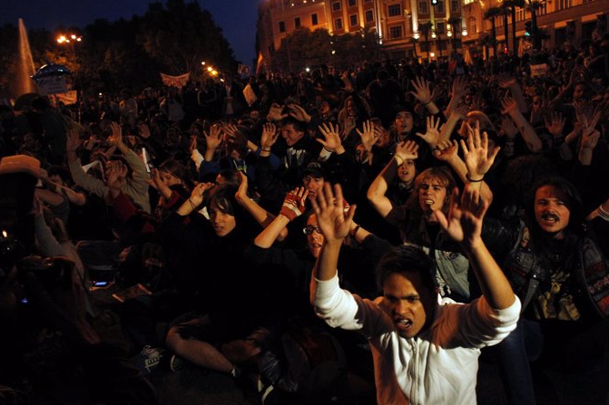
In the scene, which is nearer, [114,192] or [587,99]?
[114,192]

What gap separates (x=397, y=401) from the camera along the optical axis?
218 centimetres

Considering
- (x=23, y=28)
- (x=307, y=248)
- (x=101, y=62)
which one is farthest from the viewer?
(x=101, y=62)

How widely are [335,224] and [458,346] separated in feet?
2.40

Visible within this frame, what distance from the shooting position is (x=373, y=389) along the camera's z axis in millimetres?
3220

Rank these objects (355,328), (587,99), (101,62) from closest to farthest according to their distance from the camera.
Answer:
1. (355,328)
2. (587,99)
3. (101,62)

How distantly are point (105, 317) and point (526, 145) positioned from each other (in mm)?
4778

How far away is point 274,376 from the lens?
3.41 m

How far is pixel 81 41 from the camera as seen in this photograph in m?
44.8

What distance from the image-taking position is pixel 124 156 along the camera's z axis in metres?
6.09

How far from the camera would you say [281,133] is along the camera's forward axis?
7099 mm

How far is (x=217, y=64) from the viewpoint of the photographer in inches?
1875

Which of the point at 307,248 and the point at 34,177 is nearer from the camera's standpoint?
the point at 34,177

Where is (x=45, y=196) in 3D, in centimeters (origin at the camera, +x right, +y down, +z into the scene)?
(-262, -6, 491)

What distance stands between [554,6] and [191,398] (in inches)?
2272

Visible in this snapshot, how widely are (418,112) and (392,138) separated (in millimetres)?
1412

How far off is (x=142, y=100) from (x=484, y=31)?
2571 inches

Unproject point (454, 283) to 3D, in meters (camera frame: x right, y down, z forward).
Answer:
(1.06, 0.57, 3.45)

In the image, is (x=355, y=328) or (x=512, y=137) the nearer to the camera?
(x=355, y=328)

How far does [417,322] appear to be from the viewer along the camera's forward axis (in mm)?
2076

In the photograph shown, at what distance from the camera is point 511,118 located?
583 cm

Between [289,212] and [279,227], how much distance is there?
137 mm

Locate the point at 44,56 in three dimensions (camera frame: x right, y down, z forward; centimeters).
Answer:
(-2355, -1322, 4385)
